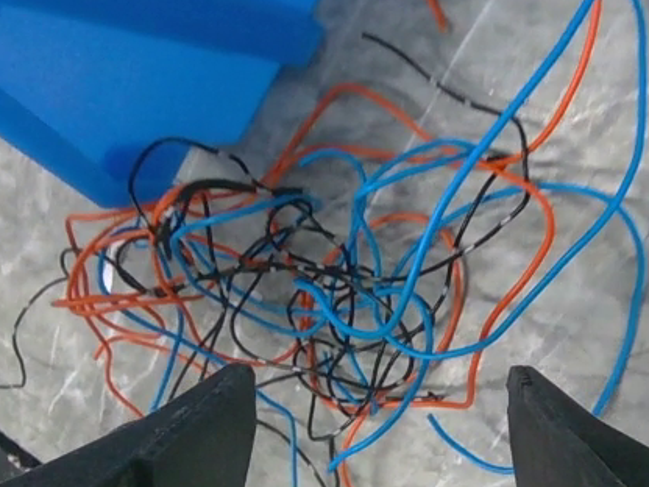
Is the surface at (361, 275) in front of the surface at (46, 149), as seen from the camera? (Y/N)
N.

Can you measure the surface at (24, 355) to the surface at (489, 56)?
11.2 inches.

Give the 3D distance separating the surface at (361, 275) and the surface at (381, 50).
2.8 inches.

How far away from the viewer does the surface at (489, 56) sit?
7.7 inches.

Where along the depth axis is the surface at (392, 149), counting from the camera?
8.5 inches.

Range to the surface at (264, 386)?
10.2 inches.

How far back from the lens is the surface at (381, 50)?
8.6 inches.

What's the spatial distance between the surface at (392, 149) and the surface at (46, 149)?
3.9 inches.

